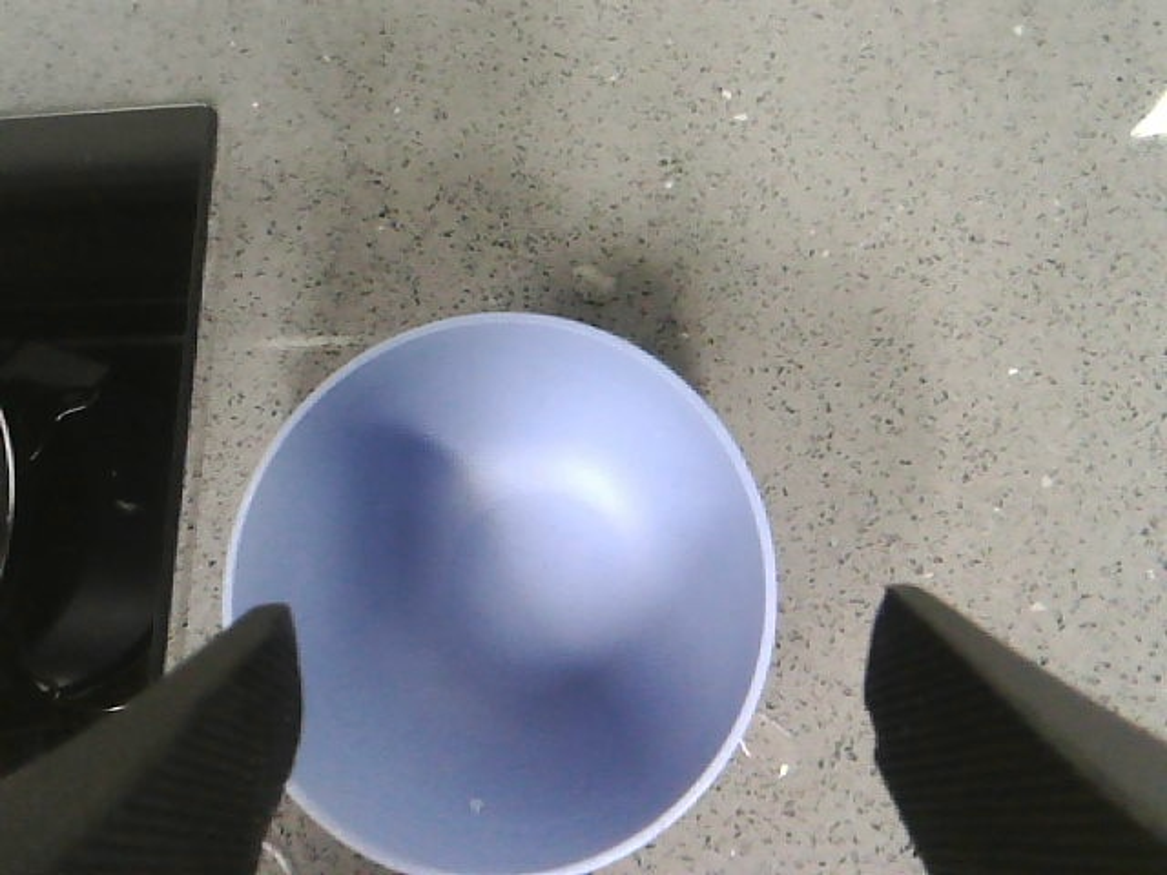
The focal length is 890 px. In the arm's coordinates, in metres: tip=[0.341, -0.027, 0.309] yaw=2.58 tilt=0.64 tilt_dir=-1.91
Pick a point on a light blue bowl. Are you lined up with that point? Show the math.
Light blue bowl: at (495, 584)
Spot straight below the gripper: (677, 657)
Gap right in the image ≈ -0.062 m
Gap up in the image ≈ 0.026 m
Image right, in the arm's axes = (cos(yaw), sin(yaw)) = (cos(2.58), sin(2.58)) = (-0.846, 0.533)
Image up, in the arm's axes = (-sin(yaw), cos(yaw)) = (-0.533, -0.846)
Move = gap right × image right + gap up × image up = -0.062 × (-0.846, 0.533) + 0.026 × (-0.533, -0.846) = (0.039, -0.055) m
New position = tip + move = (0.341, -0.027) + (0.039, -0.055) = (0.380, -0.082) m
Length of the move = √(0.039² + (-0.055)²) = 0.067 m
Lined up (within 0.02 m)? 0.067 ≥ 0.02, so no
